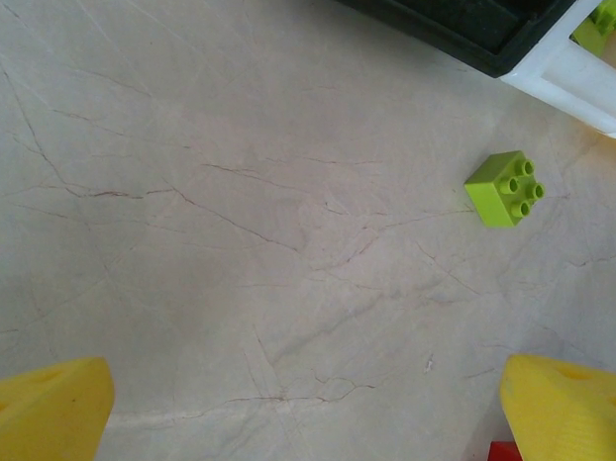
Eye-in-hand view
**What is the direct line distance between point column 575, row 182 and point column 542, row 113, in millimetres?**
About 60 millimetres.

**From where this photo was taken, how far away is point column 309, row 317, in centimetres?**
It's about 18 centimetres away.

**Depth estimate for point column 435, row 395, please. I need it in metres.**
Close to 0.22 metres.

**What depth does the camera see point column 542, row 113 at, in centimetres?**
26 centimetres or so.

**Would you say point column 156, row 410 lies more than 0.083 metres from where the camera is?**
Yes

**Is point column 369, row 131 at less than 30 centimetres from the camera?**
Yes

